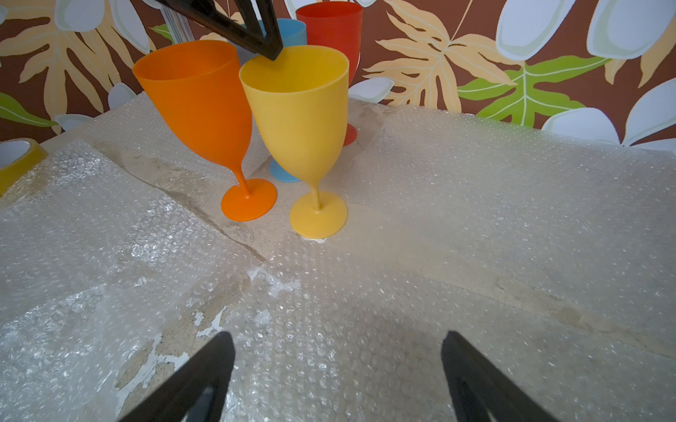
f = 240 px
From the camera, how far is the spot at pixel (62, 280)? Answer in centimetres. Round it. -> 26
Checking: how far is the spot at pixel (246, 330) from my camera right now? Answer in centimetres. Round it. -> 22
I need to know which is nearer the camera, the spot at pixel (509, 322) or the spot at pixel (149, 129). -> spot at pixel (509, 322)
